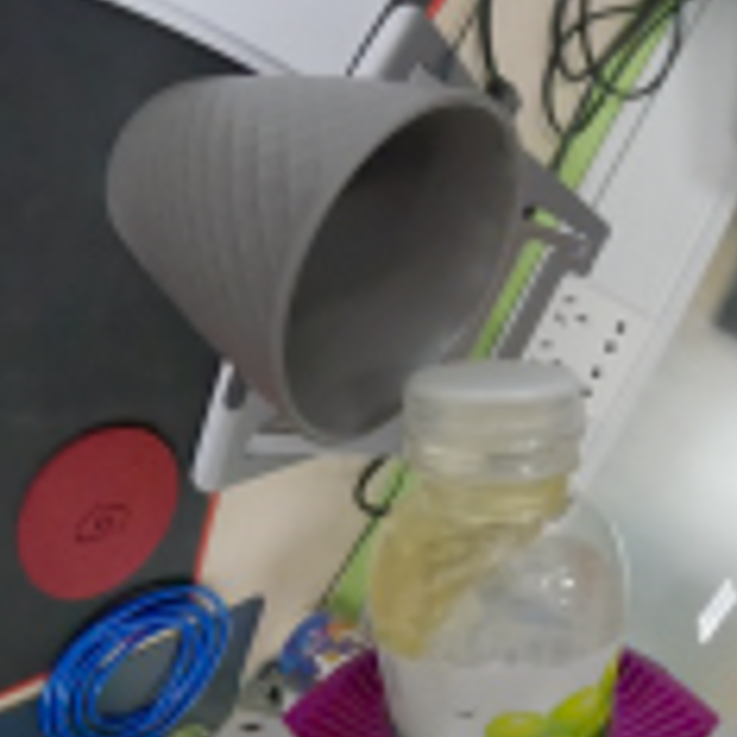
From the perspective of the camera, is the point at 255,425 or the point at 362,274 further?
the point at 255,425

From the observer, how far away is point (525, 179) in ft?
0.864

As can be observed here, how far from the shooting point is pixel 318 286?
17.1 centimetres

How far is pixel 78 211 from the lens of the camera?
14.6cm

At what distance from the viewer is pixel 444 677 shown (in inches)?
3.30

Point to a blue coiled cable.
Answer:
(135, 677)

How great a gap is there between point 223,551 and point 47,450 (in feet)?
0.507

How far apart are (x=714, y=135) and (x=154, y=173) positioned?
400 millimetres

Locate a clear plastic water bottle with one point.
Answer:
(500, 601)

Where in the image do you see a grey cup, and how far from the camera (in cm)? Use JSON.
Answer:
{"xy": [311, 211], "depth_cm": 8.5}

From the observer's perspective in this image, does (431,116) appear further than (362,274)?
No

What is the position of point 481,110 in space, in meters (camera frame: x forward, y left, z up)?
(0.101, -0.020, 0.053)

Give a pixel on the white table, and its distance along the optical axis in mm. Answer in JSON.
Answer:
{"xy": [733, 475], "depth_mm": 343}

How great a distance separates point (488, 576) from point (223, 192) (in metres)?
0.084

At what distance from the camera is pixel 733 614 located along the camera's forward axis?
13.12 inches

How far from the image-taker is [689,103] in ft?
1.131

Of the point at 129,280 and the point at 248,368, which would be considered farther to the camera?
the point at 129,280

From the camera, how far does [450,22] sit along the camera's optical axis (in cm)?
22.8

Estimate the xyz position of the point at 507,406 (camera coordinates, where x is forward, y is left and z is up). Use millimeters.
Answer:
(85, -22, -6)

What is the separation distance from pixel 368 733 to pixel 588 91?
0.438m

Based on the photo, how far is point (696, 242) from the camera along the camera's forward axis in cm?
34.2
